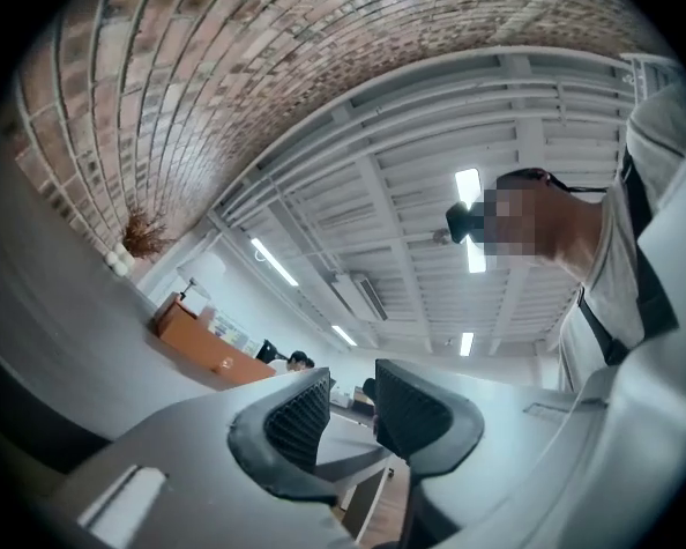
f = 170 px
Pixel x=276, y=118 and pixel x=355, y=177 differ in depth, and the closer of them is pixel x=276, y=118.
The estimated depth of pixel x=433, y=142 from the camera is 1.41m.
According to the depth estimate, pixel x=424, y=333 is 3.63m from the camera.
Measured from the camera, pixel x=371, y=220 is 2.38m away.
